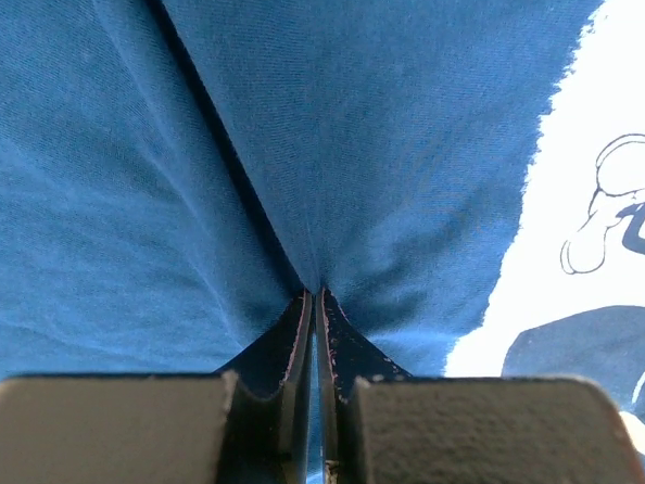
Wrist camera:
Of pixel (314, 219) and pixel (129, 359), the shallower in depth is pixel (314, 219).
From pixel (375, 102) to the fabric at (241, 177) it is 4.2 centimetres.
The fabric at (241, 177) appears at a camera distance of 12.1 centimetres.
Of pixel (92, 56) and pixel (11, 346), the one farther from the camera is pixel (11, 346).
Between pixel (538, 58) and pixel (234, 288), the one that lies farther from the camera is pixel (234, 288).
